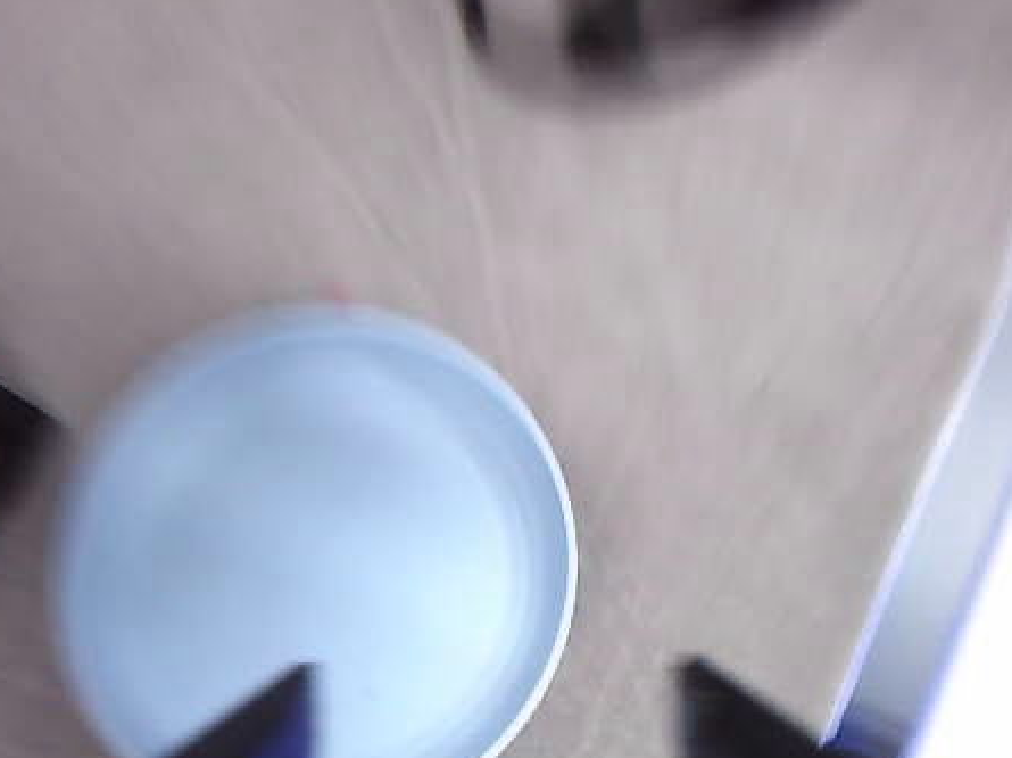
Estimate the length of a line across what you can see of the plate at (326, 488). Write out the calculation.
Real span ≈ 20.3 cm
Edge pixels: (79, 471), (560, 651)
Span in the image = √((560 - 79)² + (651 - 471)²) = 514 px
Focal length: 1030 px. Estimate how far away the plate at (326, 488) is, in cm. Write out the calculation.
Depth = focal length × real span / span in the image = 1030 × 20.3 / 514 = 40.7 cm
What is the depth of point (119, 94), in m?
0.470
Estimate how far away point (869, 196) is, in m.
0.432
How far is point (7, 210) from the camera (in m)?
0.463
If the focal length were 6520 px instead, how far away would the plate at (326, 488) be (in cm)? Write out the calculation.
Depth = focal length × real span / span in the image = 6520 × 20.3 / 514 = 257.5 cm
